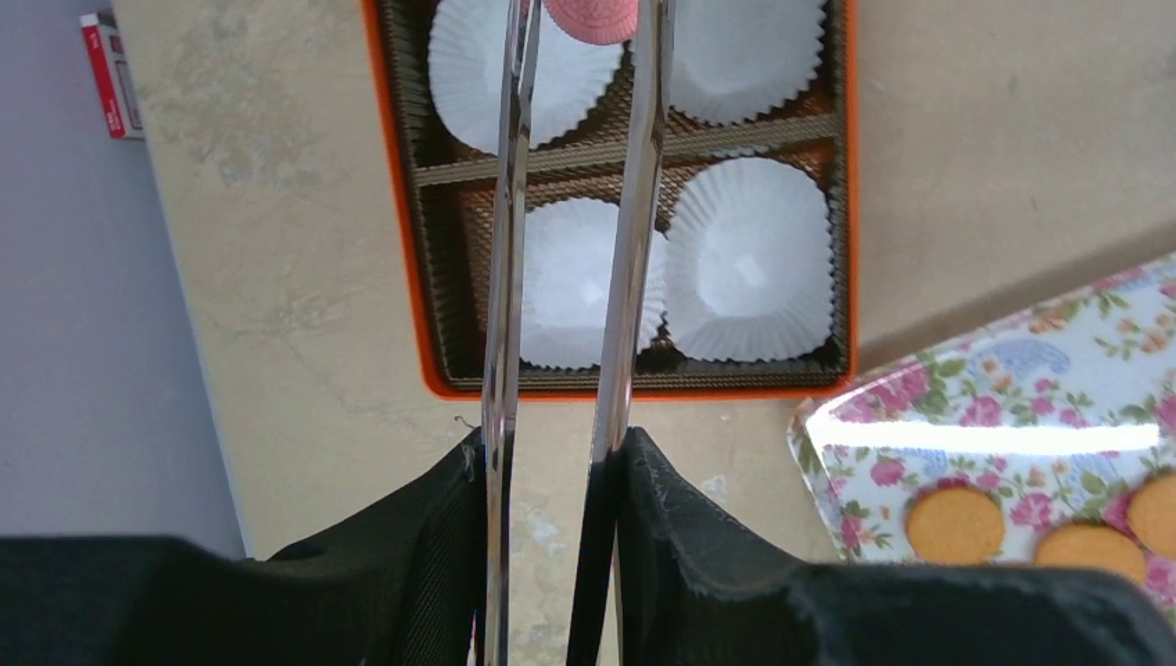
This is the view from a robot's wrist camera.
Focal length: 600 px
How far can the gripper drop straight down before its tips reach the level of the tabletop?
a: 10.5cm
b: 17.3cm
b: 17.3cm
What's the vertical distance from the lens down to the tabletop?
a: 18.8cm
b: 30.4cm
b: 30.4cm
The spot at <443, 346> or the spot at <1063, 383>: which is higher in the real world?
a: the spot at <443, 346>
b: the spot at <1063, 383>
a: the spot at <443, 346>
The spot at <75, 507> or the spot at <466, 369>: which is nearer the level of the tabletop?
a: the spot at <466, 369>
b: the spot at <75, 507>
a: the spot at <466, 369>
